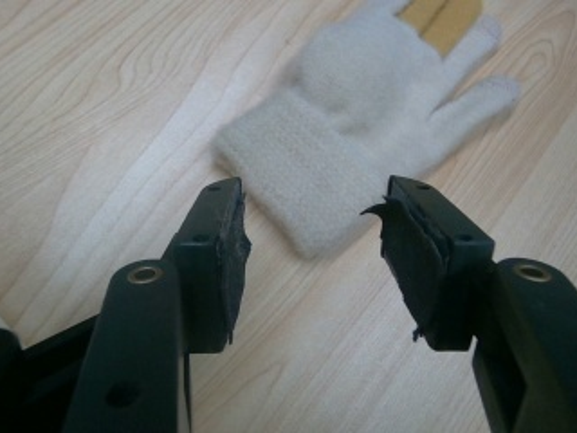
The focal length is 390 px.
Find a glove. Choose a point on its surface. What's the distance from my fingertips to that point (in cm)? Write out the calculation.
Where the fingertips would meet: pixel (323, 223), depth ≈ 11.2 cm
Glove: pixel (361, 121), depth ≈ 19.1 cm
Ahead = object depth - fingertip depth = 19.1 - 11.2 = 7.9 cm
Right of the fingertips ≈ 2.6 cm
Down from the fingertips ≈ -4.8 cm
Distance = sqrt(ahead^2 + right^2 + down^2) = sqrt(7.9^2 + 2.6^2 + (-4.8)^2) = 9.6 cm
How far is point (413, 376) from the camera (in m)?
0.173
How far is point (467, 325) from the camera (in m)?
0.081
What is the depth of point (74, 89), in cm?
19.5
